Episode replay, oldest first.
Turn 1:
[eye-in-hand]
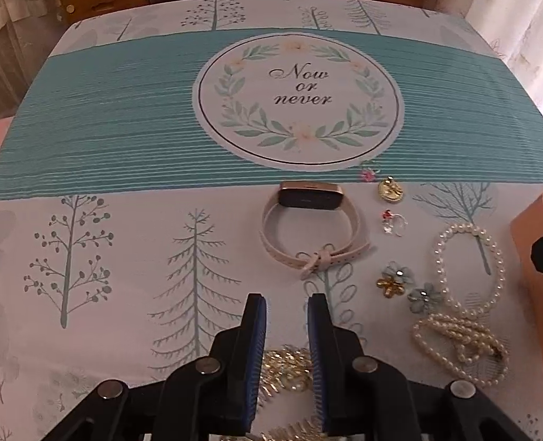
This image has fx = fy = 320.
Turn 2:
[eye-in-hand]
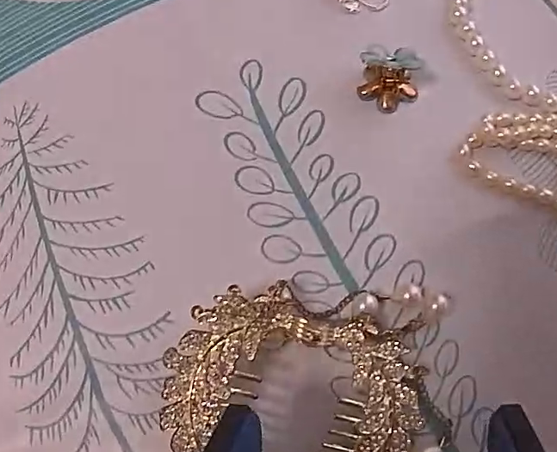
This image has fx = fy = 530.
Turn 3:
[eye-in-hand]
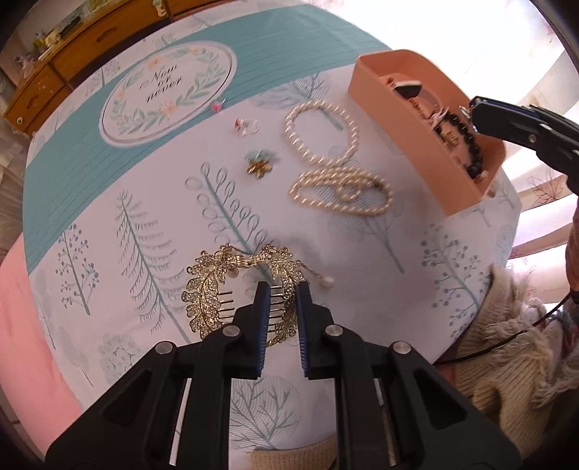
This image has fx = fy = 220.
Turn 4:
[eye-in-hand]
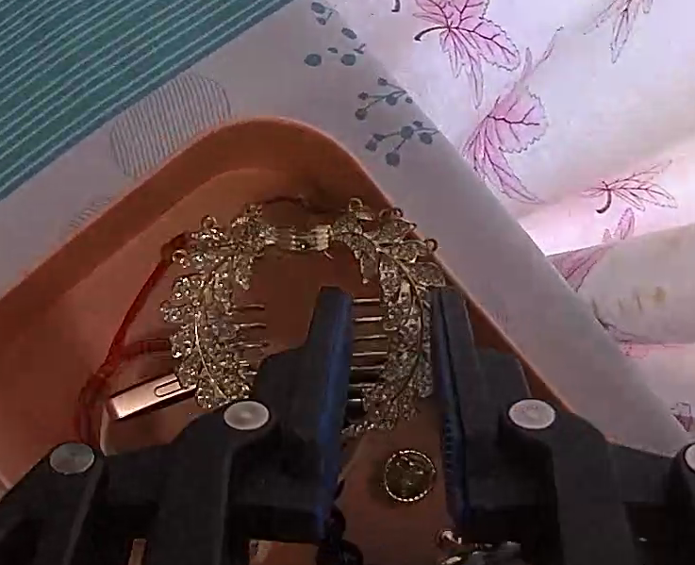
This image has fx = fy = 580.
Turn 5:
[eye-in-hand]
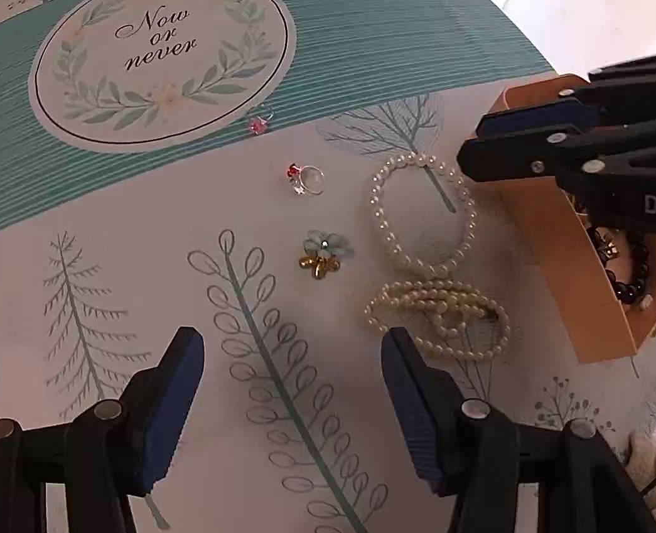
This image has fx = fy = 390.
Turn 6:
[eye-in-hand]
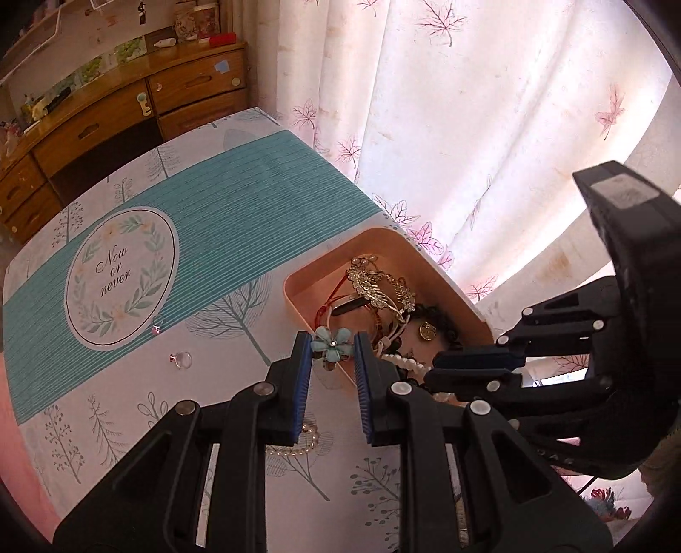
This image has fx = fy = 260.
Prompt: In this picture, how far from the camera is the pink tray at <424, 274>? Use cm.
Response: 25.0

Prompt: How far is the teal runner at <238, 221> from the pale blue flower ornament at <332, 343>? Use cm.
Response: 22.2

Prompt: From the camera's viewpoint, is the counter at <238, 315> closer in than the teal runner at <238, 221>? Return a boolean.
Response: True

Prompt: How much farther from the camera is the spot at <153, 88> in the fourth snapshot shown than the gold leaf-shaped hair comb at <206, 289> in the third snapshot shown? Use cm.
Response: 4.4

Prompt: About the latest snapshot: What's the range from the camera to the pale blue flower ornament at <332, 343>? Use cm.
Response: 12.7

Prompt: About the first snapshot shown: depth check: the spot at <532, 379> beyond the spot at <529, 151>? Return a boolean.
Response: False

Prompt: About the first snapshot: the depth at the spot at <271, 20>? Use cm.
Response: 35.1

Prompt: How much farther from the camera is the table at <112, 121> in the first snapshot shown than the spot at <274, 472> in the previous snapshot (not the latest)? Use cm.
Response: 10.3

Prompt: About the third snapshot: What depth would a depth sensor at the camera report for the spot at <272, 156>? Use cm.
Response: 18.3

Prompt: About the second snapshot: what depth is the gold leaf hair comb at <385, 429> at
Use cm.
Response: 14.0

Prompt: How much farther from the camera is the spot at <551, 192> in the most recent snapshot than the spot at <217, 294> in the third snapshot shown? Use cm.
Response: 6.0

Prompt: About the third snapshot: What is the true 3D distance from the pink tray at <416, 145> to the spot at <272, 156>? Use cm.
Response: 13.2

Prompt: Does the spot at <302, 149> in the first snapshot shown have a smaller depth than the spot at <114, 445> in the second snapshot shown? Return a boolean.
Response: False

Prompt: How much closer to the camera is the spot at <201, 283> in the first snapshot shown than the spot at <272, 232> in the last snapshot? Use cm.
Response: 9.1

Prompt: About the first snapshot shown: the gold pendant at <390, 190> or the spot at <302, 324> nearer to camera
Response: spot at <302, 324>

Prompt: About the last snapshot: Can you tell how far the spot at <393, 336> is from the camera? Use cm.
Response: 21.6

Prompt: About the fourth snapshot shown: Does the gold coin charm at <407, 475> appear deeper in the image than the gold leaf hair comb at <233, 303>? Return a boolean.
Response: True

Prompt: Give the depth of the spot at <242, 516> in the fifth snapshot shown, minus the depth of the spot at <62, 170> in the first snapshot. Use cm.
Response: -8.7

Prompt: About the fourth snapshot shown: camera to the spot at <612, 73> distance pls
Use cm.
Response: 22.3

